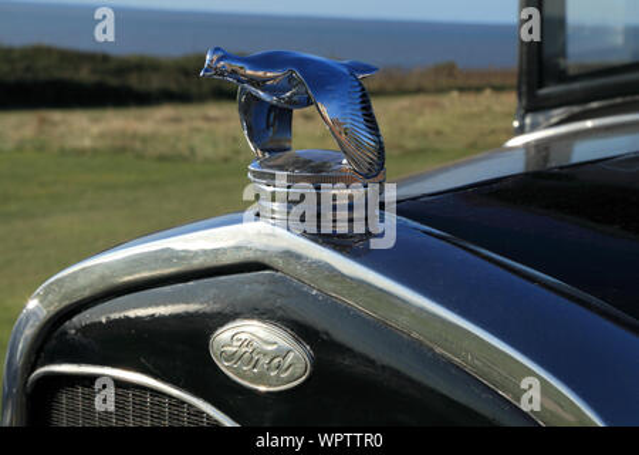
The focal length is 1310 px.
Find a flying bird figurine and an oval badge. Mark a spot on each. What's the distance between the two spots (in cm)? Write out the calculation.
Flying bird figurine: pixel (297, 93), depth: about 69.5 cm
Oval badge: pixel (260, 356), depth: about 68.4 cm
Difference in the image plane: about 13.9 cm
Depth difference = 69.5 - 68.4 = 1.1 cm
Straight-line distance = sqrt(difference in the image plane^2 + depth difference^2) = sqrt(13.9^2 + 1.1^2) = 13.9 cm
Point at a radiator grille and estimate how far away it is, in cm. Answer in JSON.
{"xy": [125, 404], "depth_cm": 76.7}
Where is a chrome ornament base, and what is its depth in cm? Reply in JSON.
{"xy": [315, 192], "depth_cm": 68.6}
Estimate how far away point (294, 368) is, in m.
0.679
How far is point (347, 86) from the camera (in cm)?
67.0
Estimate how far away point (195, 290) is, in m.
0.720
